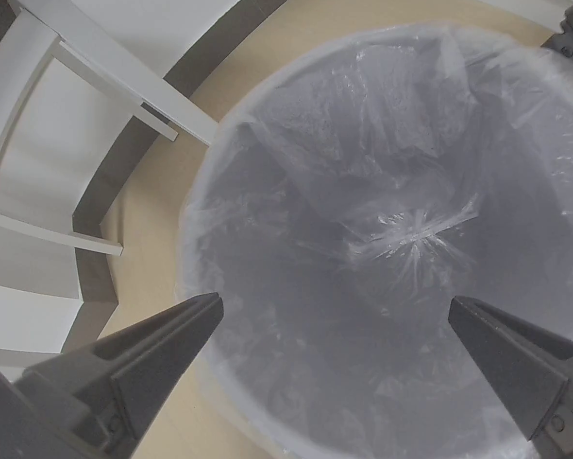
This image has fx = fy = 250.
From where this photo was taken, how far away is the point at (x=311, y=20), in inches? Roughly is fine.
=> Roughly 19 inches from the viewpoint.
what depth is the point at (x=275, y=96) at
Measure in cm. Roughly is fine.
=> It's roughly 16 centimetres from the lens.
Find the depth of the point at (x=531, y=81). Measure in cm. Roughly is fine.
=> The point at (x=531, y=81) sits about 7 centimetres away.
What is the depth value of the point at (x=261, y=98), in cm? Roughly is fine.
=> About 16 centimetres from the camera.
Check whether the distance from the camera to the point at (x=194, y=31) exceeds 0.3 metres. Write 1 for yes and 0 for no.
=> 1
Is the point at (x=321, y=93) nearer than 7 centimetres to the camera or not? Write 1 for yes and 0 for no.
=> 0
